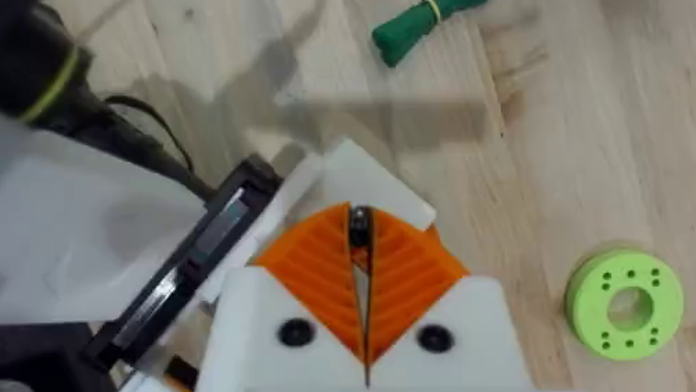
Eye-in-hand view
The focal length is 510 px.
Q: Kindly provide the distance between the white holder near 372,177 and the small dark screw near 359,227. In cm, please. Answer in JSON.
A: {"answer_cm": 4.3}
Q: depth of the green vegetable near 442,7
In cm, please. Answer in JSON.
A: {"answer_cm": 35.4}
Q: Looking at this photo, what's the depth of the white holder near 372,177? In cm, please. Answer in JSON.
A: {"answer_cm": 20.9}
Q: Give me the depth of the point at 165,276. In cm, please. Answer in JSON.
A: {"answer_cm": 19.5}
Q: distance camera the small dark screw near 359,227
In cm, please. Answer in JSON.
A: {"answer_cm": 17.0}
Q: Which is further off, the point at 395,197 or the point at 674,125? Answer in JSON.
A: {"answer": "point at 674,125"}
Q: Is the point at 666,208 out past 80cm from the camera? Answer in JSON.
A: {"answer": false}
